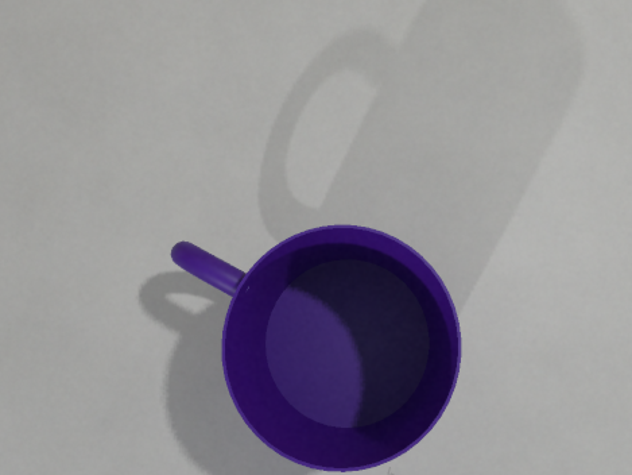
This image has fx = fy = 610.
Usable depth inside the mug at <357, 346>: 0.074m
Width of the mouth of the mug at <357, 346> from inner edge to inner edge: 0.079m
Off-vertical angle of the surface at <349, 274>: 90°
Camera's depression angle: 80°
